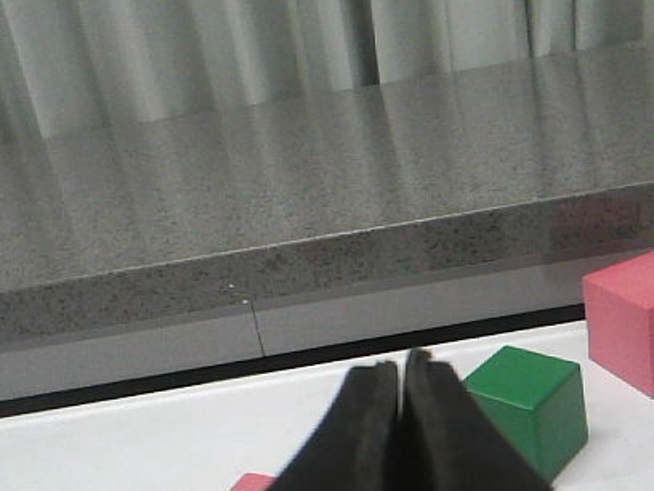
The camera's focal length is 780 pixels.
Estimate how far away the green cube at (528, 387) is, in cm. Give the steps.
Physical span ≈ 6.7 cm
Edge pixels: (497, 353), (582, 445)
Span in the image = √((582 - 497)² + (445 - 353)²) = 125 px
Depth = focal length × physical span / span in the image = 780 × 6.7 / 125 = 41.8 cm
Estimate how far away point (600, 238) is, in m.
0.545
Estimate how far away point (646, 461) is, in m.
0.418
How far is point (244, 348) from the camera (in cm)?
57.7
